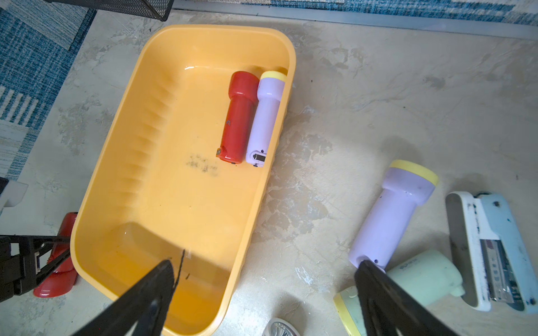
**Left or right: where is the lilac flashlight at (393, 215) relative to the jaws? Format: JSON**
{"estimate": "right"}

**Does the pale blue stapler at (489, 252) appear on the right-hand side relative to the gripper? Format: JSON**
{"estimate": true}

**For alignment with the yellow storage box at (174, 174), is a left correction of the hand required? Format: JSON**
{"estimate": true}

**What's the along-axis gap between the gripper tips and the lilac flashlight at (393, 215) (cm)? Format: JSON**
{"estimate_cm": 9.7}

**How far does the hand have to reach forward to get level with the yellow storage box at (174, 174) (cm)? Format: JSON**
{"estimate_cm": 22.0}

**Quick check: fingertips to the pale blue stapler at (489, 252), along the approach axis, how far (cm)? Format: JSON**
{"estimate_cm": 6.9}

